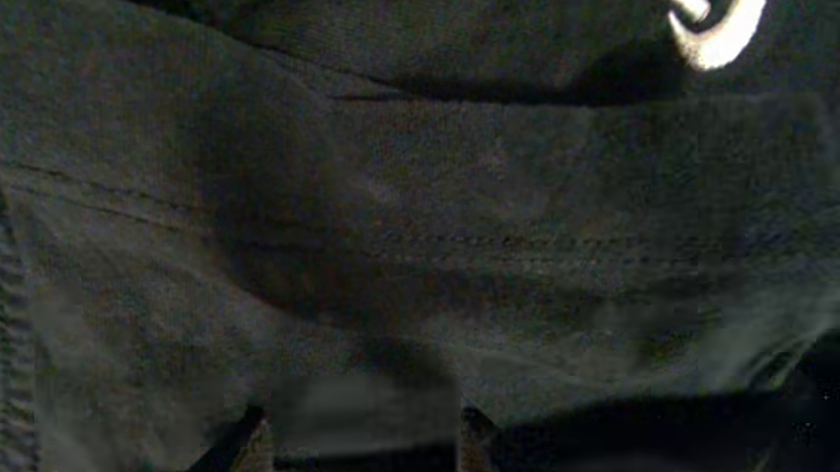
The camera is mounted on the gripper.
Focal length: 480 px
Along the gripper's pointing direction, the logo at pixel (716,33) lies ahead of the fingertips by 0.02 m.
The side offset from the fingertips to the logo at pixel (716,33) works out to 0.06 m right.
In the wrist view, the vertical jog that puts the tool tip in line with the logo at pixel (716,33) is 0.07 m up.
